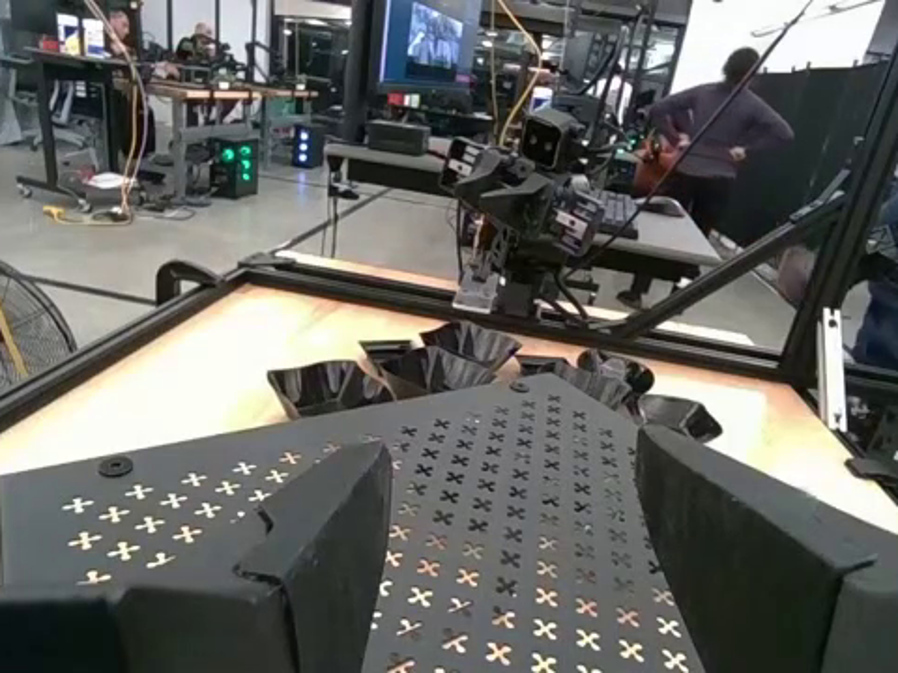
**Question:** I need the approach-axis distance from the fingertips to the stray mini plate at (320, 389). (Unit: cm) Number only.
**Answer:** 38.8

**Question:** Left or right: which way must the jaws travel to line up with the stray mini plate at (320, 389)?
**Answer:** left

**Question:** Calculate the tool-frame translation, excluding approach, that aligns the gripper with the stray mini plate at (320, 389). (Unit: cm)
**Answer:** left: 12.6, down: 16.5

